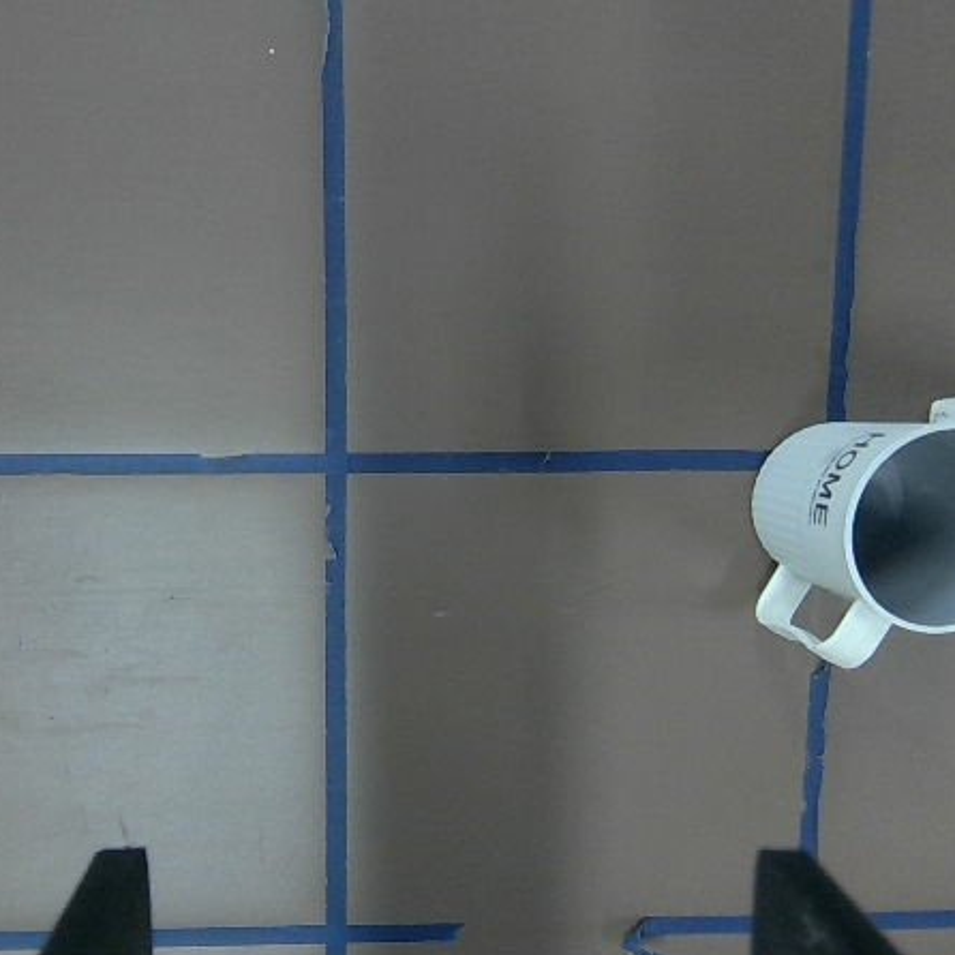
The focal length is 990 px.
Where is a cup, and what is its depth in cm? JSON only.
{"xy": [915, 523], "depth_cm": 46.1}
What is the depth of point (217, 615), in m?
0.475
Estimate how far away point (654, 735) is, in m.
0.491
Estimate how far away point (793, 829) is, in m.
0.501
